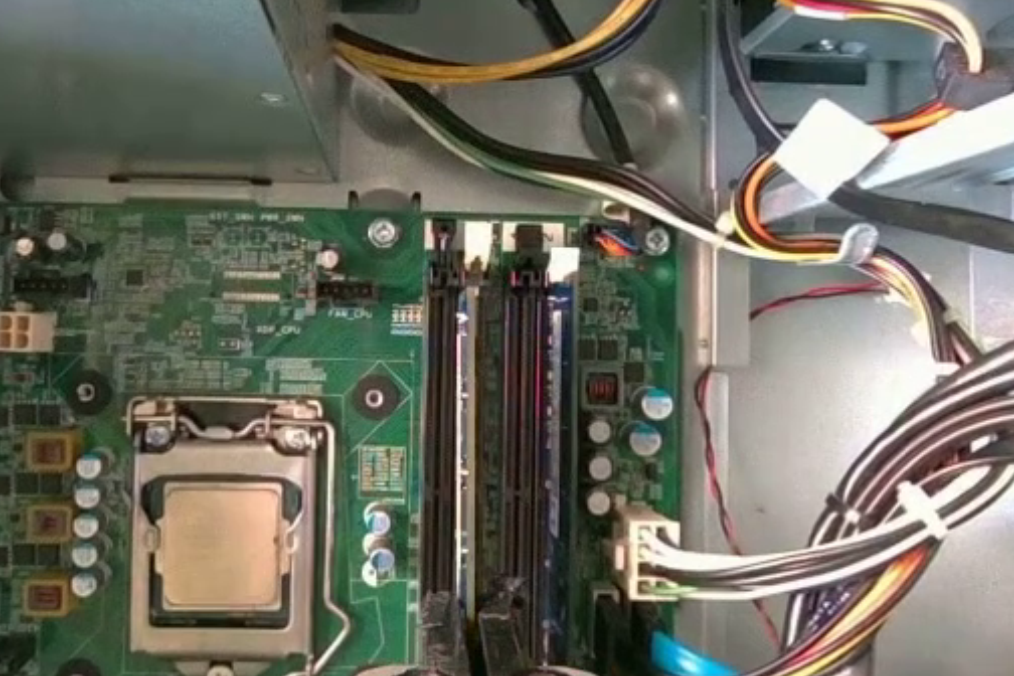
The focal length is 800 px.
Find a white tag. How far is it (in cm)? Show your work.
Location: (831, 143)
Edge pixels: (798, 123), (858, 171)
Apparent size = √((858 − 798)² + (171 − 123)²) = 77 px
Physical size ≈ 1.4 cm
Distance from the camera = focal length × physical size ÷ apparent size = 800 × 1.4 ÷ 77 = 14.5 cm
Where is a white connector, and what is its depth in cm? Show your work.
Location: (638, 524)
Edge pixels: (640, 601), (647, 508)
Apparent size = √((647 − 640)² + (601 − 508)²) = 93 px
Physical size ≈ 2.2 cm
Distance from the camera = focal length × physical size ÷ apparent size = 800 × 2.2 ÷ 93 = 18.9 cm
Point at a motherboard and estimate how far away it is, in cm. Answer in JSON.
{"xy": [129, 463], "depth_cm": 20.6}
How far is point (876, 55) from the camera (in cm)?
21.9
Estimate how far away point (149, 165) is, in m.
0.208
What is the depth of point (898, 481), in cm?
16.3
